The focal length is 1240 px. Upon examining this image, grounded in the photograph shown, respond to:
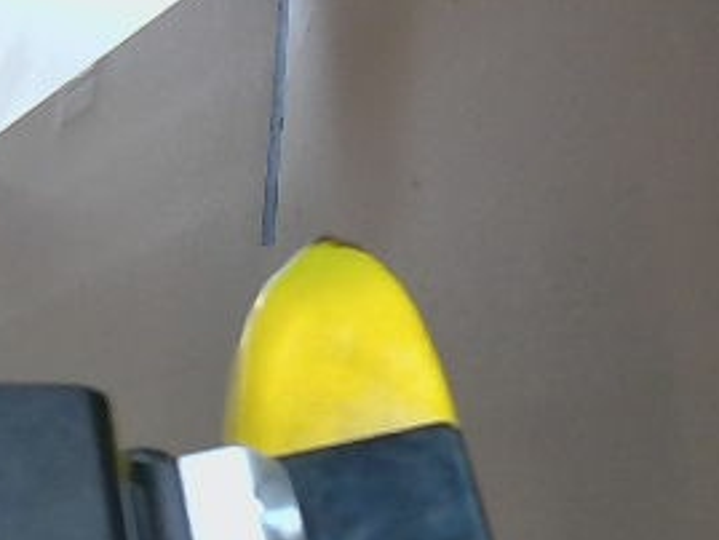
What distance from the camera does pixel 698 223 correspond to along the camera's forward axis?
16.54 inches

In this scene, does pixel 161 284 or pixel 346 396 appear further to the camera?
pixel 161 284

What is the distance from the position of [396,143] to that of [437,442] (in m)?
0.422

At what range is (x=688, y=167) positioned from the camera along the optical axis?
1.414ft

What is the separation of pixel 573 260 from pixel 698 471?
0.101 m

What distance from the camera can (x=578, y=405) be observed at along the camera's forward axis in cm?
43.1

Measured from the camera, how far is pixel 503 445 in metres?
0.450

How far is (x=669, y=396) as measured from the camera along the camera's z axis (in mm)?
405

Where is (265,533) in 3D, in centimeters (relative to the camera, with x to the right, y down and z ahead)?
(-1.0, 2.8, 13.0)

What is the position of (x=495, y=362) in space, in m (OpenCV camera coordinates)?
(0.052, 0.035, 0.467)

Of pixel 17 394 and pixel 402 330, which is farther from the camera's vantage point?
pixel 402 330

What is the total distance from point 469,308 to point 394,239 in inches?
2.45

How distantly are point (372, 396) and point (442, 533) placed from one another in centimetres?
2.0

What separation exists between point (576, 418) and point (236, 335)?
218 mm

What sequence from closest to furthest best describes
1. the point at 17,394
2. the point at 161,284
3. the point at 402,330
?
the point at 17,394, the point at 402,330, the point at 161,284

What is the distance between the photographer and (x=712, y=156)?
426mm

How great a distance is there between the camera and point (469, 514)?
0.442 ft

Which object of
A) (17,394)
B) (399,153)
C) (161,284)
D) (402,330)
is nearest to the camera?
(17,394)

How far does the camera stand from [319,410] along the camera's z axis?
14.4cm

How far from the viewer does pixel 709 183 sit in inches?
16.62

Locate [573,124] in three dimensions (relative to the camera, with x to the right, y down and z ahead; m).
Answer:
(0.081, -0.055, 0.479)
